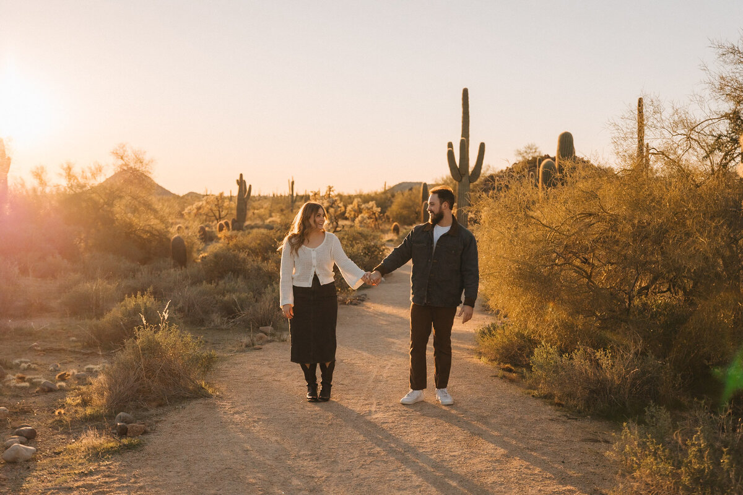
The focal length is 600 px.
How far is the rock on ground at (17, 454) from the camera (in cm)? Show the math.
Edges: (3, 452), (35, 452)
True size ≈ 25.1 cm
Size in pixels = 35 - 3 = 32 px
Distance from the camera = focal length * true size / size in pixels = 600 * 25.1 / 32 = 470.6 cm
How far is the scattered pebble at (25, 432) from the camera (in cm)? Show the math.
Edges: (16, 428), (36, 436)
True size ≈ 18.3 cm
Size in pixels = sqrt((36 - 16)^2 + (436 - 428)^2) = 22 px
Distance from the camera = focal length * true size / size in pixels = 600 * 18.3 / 22 = 499.1 cm
